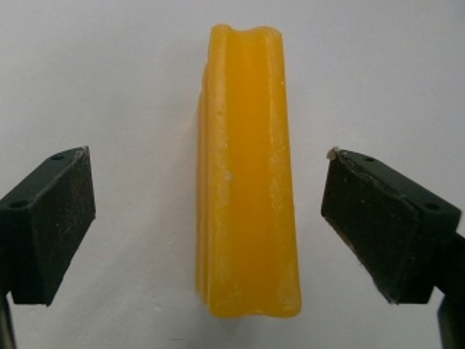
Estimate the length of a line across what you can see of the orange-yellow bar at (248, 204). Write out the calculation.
True span ≈ 10.5 cm
Endpoints: (248, 31), (248, 313)
Span in pixels = 313 - 31 = 282 px
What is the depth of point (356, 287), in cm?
16.9
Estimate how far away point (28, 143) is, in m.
0.180
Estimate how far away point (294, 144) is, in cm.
18.8
